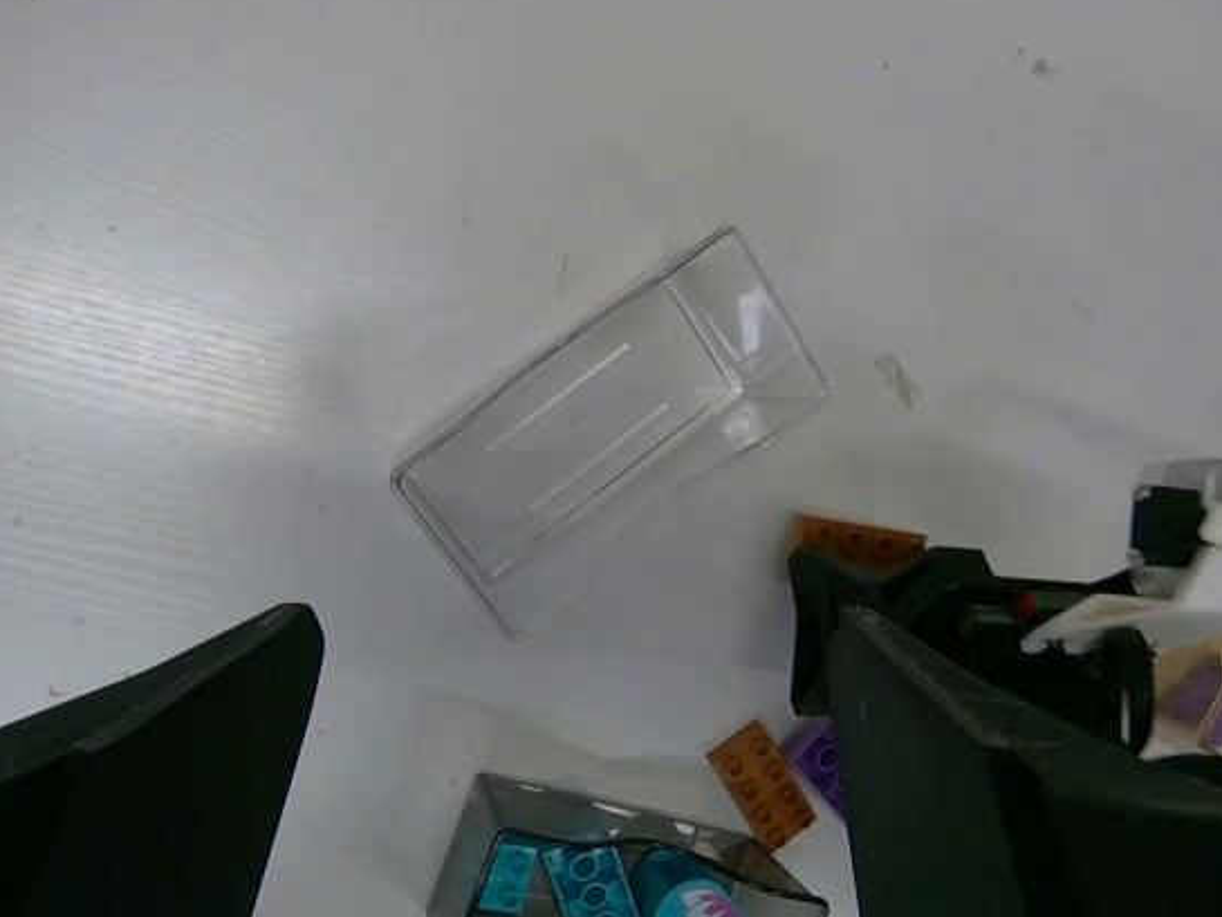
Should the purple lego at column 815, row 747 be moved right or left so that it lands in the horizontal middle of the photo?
left

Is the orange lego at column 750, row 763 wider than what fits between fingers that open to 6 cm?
No

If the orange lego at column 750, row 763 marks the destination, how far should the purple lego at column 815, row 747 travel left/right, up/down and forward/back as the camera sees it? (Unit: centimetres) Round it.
left 3; down 1; forward 0

